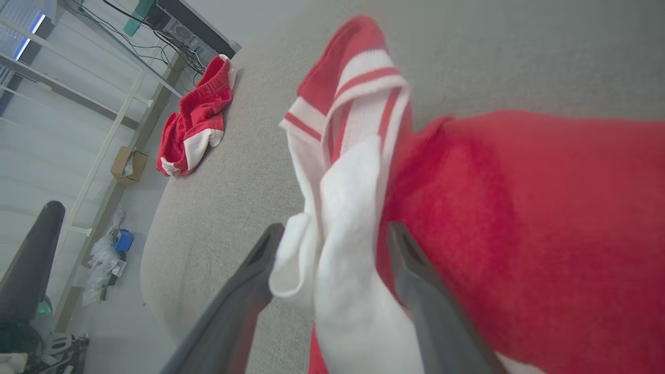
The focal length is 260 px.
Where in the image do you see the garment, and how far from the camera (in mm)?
(520, 208), 92 mm

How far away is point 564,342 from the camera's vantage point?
0.266ft

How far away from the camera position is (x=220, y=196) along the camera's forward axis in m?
0.27

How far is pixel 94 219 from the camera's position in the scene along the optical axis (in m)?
1.86

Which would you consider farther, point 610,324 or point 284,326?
point 284,326

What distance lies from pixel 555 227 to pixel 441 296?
0.05m

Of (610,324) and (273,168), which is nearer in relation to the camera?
(610,324)

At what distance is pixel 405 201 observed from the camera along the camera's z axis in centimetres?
12.6

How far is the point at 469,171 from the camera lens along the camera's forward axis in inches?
4.25

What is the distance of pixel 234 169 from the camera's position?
270mm

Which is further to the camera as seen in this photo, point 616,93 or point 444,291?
point 616,93

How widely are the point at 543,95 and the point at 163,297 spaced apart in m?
0.39

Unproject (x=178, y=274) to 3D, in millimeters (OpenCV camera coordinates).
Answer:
(-178, 76, 292)

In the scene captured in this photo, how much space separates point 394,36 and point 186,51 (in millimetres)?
1335

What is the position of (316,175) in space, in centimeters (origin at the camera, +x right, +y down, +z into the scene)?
(-0.8, -1.5, 11.5)

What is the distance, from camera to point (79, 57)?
144.9 cm

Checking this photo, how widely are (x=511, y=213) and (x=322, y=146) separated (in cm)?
8.0

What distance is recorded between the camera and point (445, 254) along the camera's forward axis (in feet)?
0.35
